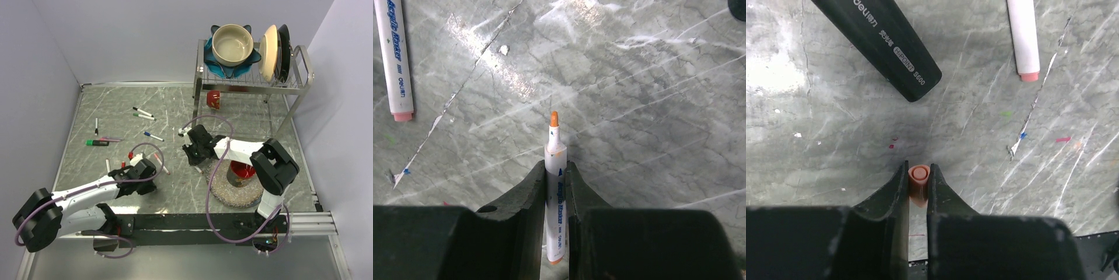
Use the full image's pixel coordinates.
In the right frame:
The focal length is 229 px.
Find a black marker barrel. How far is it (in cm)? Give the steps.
Pixel: (877, 41)
Edge pixels: (862, 53), (903, 14)
Apparent span = √((903 − 862)² + (53 − 14)²) = 57 px
Physical span ≈ 2.5 cm
Distance from the camera = focal length × physical span ÷ apparent span = 229 × 2.5 ÷ 57 = 10.0 cm
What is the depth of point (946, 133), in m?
0.151
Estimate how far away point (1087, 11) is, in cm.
14.4
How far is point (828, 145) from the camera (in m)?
0.129
